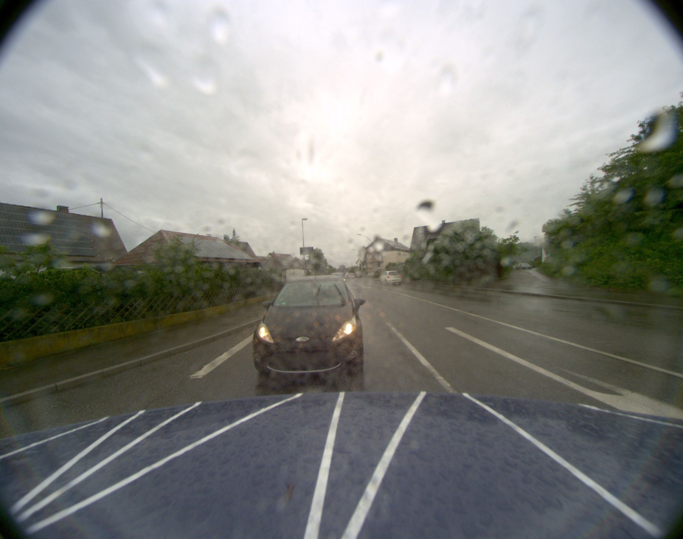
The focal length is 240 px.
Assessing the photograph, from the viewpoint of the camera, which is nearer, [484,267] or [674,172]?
[674,172]

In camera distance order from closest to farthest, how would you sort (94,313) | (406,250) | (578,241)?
(94,313)
(578,241)
(406,250)

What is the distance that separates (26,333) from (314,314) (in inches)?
281

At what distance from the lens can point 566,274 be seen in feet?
50.8

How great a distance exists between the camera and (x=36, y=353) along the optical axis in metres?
4.66

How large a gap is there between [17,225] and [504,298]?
35419mm

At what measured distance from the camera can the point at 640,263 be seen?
35.8 feet

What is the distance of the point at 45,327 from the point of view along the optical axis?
4.93 meters

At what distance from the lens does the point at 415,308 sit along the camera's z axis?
1001 cm

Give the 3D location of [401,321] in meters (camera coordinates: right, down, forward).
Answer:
(1.90, 1.58, 7.70)

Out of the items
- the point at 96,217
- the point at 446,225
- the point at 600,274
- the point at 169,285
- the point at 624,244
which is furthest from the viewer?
the point at 446,225

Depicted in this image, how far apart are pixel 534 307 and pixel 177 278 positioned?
13111 millimetres

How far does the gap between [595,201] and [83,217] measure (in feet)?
139

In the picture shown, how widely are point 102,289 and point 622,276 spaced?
1953cm

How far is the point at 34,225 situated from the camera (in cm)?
2003

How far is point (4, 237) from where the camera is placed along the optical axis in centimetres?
1808

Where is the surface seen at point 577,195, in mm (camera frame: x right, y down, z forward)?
(17593, -5720, 17939)

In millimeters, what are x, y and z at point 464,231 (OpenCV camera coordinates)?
(10414, -3472, 20533)

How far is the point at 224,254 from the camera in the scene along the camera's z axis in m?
18.8

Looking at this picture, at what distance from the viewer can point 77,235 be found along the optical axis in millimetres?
22018

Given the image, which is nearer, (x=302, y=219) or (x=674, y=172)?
(x=674, y=172)

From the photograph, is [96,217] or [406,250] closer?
[96,217]

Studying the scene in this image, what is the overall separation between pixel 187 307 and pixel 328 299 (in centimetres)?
555
